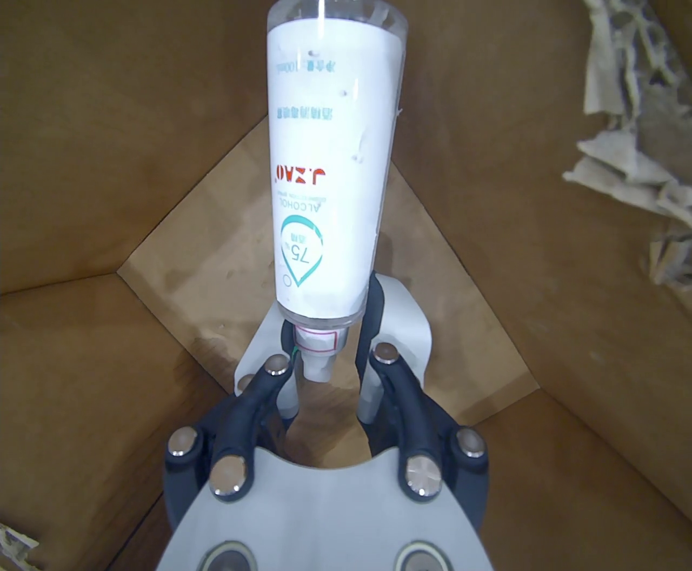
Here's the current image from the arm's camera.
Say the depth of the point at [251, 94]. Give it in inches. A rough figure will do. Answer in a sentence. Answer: The depth of the point at [251, 94] is 6 inches.
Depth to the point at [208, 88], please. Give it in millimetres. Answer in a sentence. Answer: From the viewpoint of this photo, the point at [208, 88] is 118 millimetres away.
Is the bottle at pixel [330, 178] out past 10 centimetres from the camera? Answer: no
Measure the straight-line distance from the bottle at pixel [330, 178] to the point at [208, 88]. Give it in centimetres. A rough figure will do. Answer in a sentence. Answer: The real-world distance between the bottle at pixel [330, 178] and the point at [208, 88] is approximately 10 centimetres.
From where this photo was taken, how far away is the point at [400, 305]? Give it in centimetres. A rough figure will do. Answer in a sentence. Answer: From where the picture was taken, the point at [400, 305] is about 10 centimetres away.
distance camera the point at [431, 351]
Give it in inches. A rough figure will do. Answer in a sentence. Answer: The distance from the camera to the point at [431, 351] is 8 inches.
